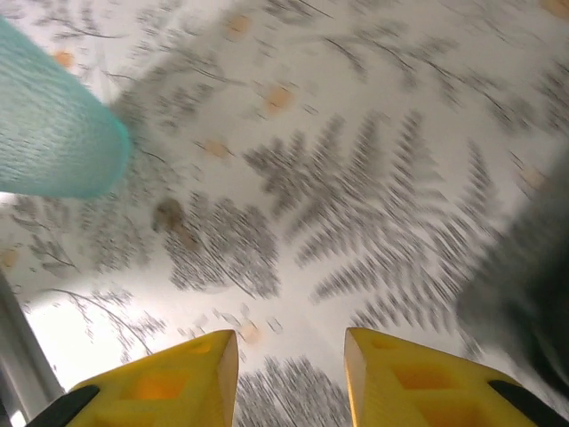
depth to the spot at pixel (x=322, y=371): 0.153m
3D dist the spot at pixel (x=549, y=251) to the spot at pixel (x=278, y=408): 0.133m
the spot at pixel (x=535, y=281) z distance from camera: 0.139m
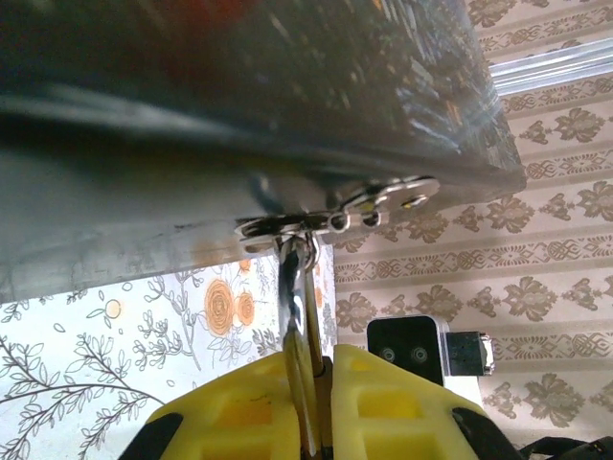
depth to the spot at pixel (x=533, y=307): 0.559m
3D dist the spot at pixel (x=151, y=75) to the spot at pixel (x=379, y=179): 0.042m
the spot at pixel (x=545, y=249) z distance from camera: 0.580m
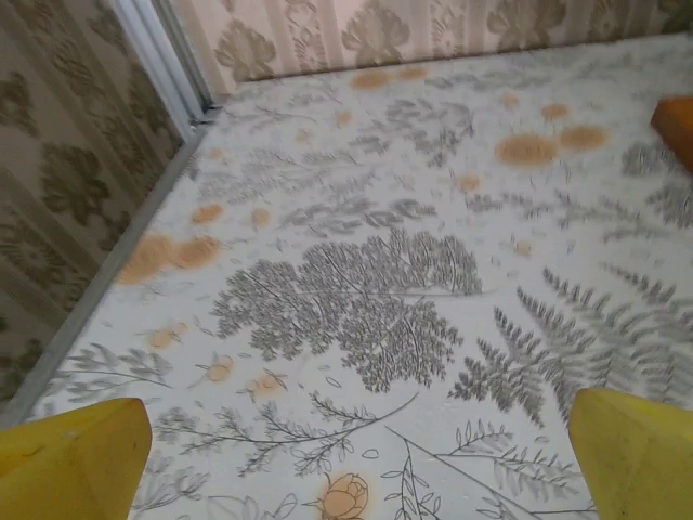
depth to the spot at pixel (x=596, y=184): 0.264m
3D dist the spot at pixel (x=144, y=95) to the spot at pixel (x=639, y=207): 0.448m
the spot at pixel (x=562, y=85) z distance from camera: 0.346m
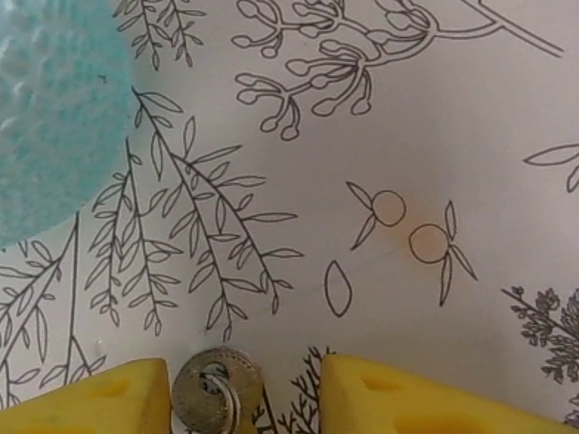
depth to the spot at pixel (x=5, y=288): 0.108m
3D dist the spot at pixel (x=83, y=24) to the spot at pixel (x=164, y=390): 0.056m
the spot at pixel (x=104, y=53) z distance from camera: 0.081m
